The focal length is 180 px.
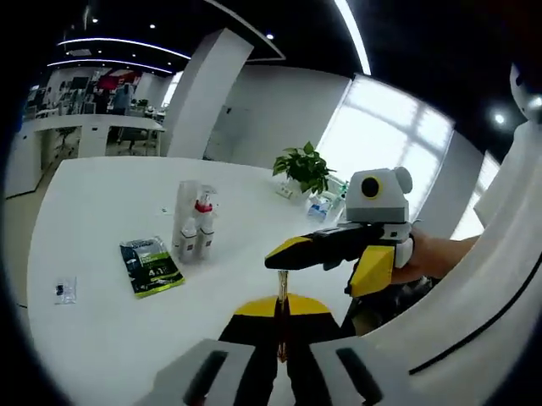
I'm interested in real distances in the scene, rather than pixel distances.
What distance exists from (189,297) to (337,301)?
391 millimetres

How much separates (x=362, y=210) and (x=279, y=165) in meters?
1.025

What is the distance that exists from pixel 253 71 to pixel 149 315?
4.004 meters

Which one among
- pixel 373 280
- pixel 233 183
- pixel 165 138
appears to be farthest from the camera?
pixel 165 138

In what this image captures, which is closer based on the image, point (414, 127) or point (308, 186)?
point (308, 186)

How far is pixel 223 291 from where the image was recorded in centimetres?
34.1

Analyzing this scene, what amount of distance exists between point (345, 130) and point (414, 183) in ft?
3.970

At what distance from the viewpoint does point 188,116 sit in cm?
206.6

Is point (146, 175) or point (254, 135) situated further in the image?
point (254, 135)

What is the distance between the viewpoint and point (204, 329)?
24.5 cm

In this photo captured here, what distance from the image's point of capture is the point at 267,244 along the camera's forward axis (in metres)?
0.577

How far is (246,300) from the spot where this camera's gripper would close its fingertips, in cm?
26.8

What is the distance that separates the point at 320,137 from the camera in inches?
93.98

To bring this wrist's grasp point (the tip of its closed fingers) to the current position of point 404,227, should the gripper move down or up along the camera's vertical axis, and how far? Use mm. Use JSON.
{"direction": "up", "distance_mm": 36}

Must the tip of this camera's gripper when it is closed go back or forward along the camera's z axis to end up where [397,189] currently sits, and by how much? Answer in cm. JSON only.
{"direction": "forward", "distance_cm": 3.9}

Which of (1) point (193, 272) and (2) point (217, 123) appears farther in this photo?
(2) point (217, 123)

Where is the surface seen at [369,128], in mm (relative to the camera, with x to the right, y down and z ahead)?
(1253, -1179, 2048)

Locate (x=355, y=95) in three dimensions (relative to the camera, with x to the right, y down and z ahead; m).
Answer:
(1.127, -1.763, 2.045)

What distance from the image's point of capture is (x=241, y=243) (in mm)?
519

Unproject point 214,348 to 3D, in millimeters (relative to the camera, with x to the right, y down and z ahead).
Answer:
(-24, 50, 50)

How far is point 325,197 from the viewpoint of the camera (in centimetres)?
137.2

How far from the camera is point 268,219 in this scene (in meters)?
0.743

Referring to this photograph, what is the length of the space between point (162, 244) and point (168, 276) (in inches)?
3.82

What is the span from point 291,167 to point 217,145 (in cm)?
279.6

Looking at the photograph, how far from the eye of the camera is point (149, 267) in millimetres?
285

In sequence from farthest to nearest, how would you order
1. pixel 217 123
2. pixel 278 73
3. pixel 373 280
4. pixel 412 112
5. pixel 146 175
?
1. pixel 217 123
2. pixel 278 73
3. pixel 412 112
4. pixel 146 175
5. pixel 373 280

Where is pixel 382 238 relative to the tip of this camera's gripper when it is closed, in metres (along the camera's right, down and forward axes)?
(0.103, -0.027, 0.028)
